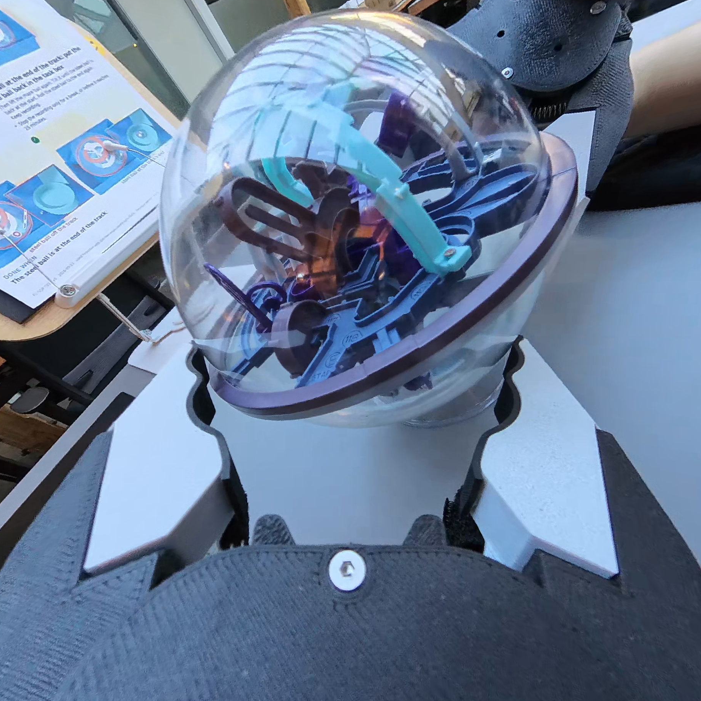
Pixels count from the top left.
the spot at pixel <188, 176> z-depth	4.1 inches
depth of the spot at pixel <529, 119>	3.8 inches
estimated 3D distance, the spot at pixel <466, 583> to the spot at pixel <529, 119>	5.0 inches
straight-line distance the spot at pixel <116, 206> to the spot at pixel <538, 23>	16.5 inches
